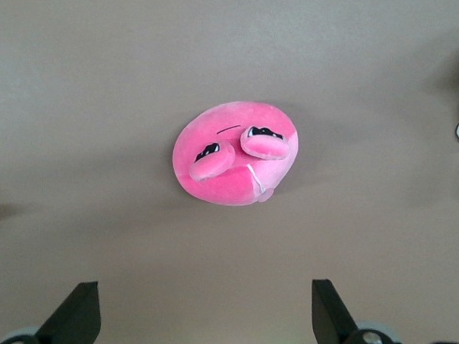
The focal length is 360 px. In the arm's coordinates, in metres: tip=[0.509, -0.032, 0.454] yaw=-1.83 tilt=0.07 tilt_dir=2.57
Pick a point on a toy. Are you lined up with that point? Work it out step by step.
Toy: at (236, 150)
Spot straight below the gripper: (222, 166)
Gap right in the picture: about 0.017 m
Gap up in the picture: about 0.013 m
Picture right, in the arm's axes = (cos(yaw), sin(yaw)) = (cos(-1.83), sin(-1.83)) = (-0.256, -0.967)
Picture up, in the arm's axes = (-sin(yaw), cos(yaw)) = (0.967, -0.256)
Move = gap right * picture right + gap up * picture up = 0.017 * (-0.256, -0.967) + 0.013 * (0.967, -0.256) = (0.008, -0.020) m
Target = tip + move = (0.509, -0.032) + (0.008, -0.020) = (0.517, -0.052) m
Distance to move = sqrt(0.008^2 + (-0.020)^2) = 0.022 m
Lined up (within 0.02 m)? 0.022 >= 0.02, so no
